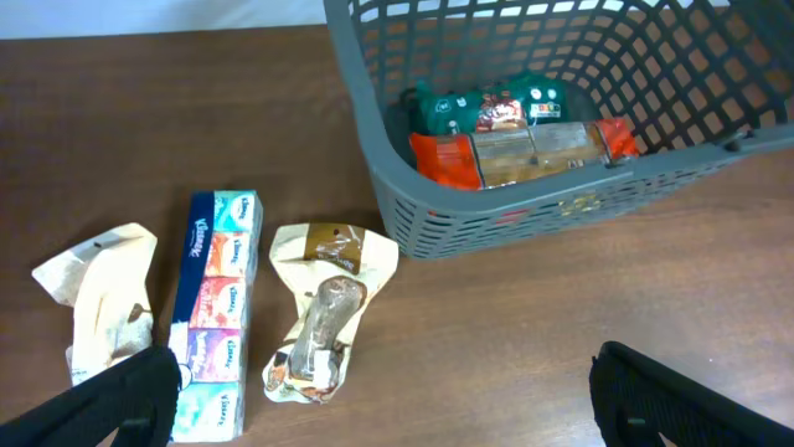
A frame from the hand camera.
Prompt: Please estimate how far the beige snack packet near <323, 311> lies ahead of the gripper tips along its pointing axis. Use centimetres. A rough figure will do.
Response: 29 cm

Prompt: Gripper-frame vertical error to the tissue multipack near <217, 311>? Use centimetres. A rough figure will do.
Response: down by 20 cm

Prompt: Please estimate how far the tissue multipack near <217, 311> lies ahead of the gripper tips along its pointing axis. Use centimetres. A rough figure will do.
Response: 27 cm

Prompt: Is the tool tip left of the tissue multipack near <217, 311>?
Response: no

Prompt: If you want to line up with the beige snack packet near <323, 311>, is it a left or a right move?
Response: left

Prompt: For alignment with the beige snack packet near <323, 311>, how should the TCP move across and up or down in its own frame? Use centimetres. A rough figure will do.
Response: left by 8 cm; down by 21 cm

